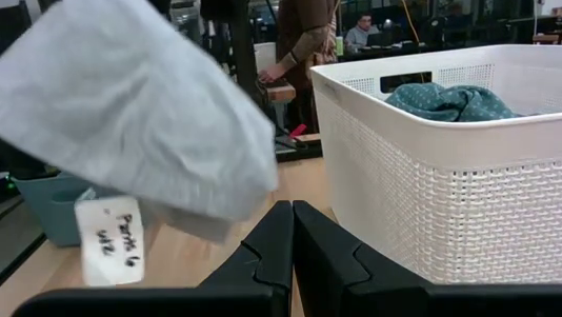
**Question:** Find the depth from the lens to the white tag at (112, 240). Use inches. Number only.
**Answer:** 7.4

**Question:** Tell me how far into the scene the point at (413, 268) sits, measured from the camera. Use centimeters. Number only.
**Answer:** 22.7

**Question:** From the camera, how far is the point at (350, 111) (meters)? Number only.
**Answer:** 0.313

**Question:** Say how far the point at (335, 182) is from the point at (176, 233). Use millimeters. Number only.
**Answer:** 252

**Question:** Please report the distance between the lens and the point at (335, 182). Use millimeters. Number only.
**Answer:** 463

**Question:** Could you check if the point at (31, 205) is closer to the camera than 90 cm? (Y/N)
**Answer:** Y.

